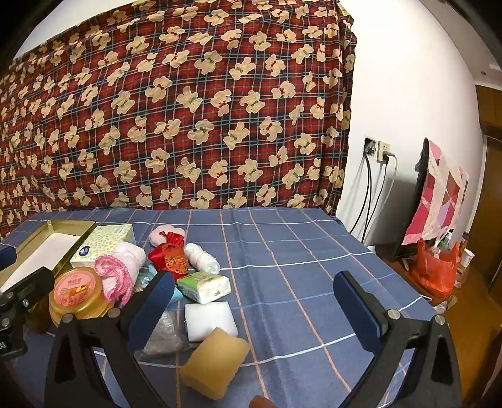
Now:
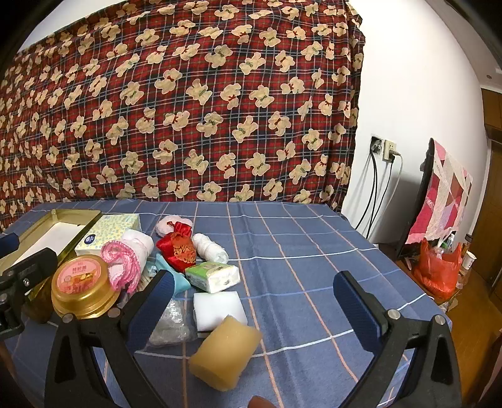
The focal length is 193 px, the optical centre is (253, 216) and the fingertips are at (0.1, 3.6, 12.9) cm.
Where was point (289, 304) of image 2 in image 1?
[280, 313]
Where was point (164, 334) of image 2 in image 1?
[157, 345]
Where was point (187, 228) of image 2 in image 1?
[179, 238]
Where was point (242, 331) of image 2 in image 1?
[230, 342]
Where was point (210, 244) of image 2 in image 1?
[202, 254]
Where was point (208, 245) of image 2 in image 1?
[199, 255]
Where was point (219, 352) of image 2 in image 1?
[209, 362]
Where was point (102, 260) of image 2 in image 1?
[95, 273]
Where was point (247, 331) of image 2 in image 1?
[236, 342]
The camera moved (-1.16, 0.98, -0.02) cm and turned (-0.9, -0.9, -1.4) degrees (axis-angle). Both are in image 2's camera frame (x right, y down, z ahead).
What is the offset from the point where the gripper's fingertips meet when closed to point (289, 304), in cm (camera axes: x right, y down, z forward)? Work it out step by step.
Match in image 1: (280, 313)
Lens distortion: too large to triangulate
Depth by eye ≈ 25.3 cm
Right of the camera ≈ 5.1 cm
Down from the camera ≈ 12.6 cm
Offset = (right, down, depth) - fingertips = (5.1, 12.6, 25.3) - (0.1, 3.6, 12.9) = (5.0, 9.0, 12.4) cm
Is that point where the fingertips would close? no
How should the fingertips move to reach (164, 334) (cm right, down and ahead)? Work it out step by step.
Match in image 1: (157, 345)
Lens distortion: too large to triangulate
Depth by eye ≈ 16.9 cm
Right of the camera ≈ -10.0 cm
Down from the camera ≈ 13.2 cm
Offset = (right, down, depth) - fingertips = (-10.0, 13.2, 16.9) - (0.1, 3.6, 12.9) = (-10.1, 9.6, 4.0) cm
Is that point where the fingertips would close? no
